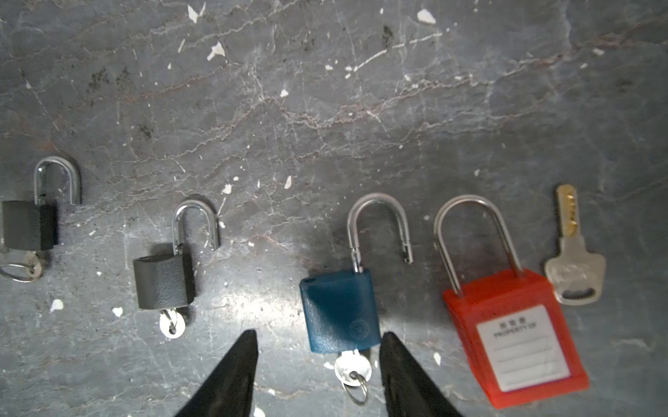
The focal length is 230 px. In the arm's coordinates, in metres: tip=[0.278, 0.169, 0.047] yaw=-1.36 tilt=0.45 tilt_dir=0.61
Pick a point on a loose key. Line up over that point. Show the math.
Loose key: pixel (575, 267)
Where the gripper would land: (325, 312)
Offset right in the image ≈ 0.116 m
Offset up in the image ≈ 0.023 m
Image right, in the arm's axes = (cos(yaw), sin(yaw)) = (cos(-1.36), sin(-1.36)) = (0.209, -0.978)
Image up, in the arm's axes = (-sin(yaw), cos(yaw)) = (0.978, 0.209)
Move = offset right · image right + offset up · image up = 0.116 · (0.209, -0.978) + 0.023 · (0.978, 0.209) = (0.047, -0.109) m
Goal = tip + move = (0.278, 0.169) + (0.047, -0.109) = (0.325, 0.060) m
Distance to move = √(0.047² + (-0.109)²) = 0.119 m
Lined up before the move (within 0.02 m)? 0.119 ≥ 0.02, so no
